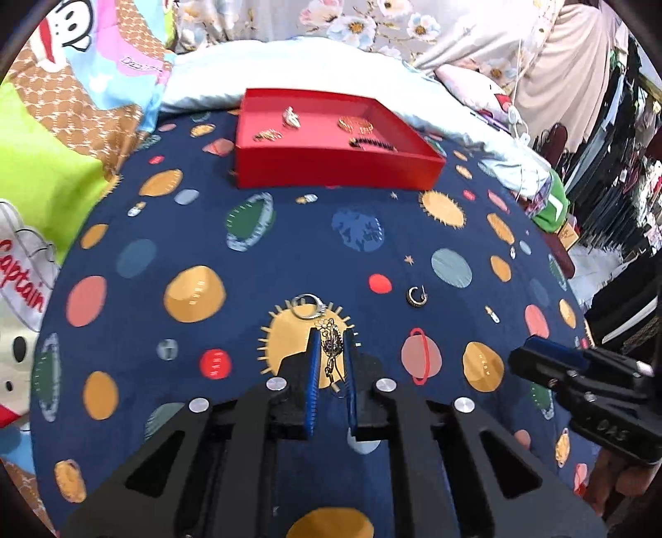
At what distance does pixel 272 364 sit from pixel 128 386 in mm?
104

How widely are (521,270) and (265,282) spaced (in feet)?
1.000

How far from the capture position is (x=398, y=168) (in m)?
0.265

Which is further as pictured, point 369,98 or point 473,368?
point 369,98

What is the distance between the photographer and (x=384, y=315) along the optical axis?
188 millimetres

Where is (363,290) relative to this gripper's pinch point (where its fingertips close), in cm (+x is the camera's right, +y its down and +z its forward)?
(2.6, -1.8, 6.8)

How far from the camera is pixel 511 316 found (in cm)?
21.4

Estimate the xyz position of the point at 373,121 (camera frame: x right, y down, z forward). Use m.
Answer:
(0.078, -0.273, 0.411)

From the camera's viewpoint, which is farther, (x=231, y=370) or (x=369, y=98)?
(x=369, y=98)

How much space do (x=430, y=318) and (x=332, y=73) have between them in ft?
2.217

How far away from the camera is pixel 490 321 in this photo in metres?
0.205

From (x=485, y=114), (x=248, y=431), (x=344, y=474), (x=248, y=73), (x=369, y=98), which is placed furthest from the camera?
(x=485, y=114)

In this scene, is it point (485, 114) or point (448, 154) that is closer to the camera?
point (448, 154)

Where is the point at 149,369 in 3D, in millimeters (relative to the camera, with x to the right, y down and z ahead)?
(-118, 65, 125)

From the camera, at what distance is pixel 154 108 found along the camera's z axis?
0.946 ft

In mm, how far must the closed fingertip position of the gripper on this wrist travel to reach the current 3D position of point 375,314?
66

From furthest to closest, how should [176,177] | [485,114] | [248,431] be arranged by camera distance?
1. [485,114]
2. [176,177]
3. [248,431]

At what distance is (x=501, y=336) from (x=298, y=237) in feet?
0.692

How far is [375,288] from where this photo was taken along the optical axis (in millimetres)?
202

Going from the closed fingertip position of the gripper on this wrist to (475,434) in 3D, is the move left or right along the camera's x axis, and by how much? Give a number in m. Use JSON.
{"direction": "right", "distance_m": 0.037}

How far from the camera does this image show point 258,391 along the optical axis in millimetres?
70

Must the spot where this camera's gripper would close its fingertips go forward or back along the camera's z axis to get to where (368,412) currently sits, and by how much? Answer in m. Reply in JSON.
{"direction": "back", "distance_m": 0.064}

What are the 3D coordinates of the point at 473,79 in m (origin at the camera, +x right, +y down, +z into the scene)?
(0.651, -0.866, 0.782)

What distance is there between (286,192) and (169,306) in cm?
15.7

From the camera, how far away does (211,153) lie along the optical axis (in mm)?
273

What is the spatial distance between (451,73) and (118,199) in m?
1.327

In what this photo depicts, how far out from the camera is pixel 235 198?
230 mm
